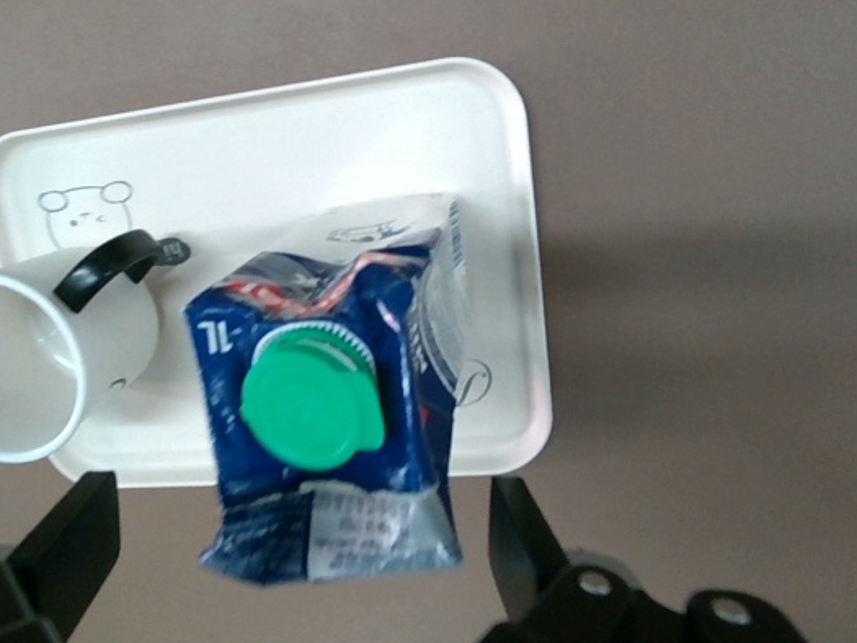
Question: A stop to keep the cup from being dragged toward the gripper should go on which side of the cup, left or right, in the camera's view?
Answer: right

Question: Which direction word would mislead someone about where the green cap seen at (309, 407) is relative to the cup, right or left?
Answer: left

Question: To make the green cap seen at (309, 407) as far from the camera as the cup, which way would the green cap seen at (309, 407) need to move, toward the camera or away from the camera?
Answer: away from the camera

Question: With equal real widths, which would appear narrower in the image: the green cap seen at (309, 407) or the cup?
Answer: the cup

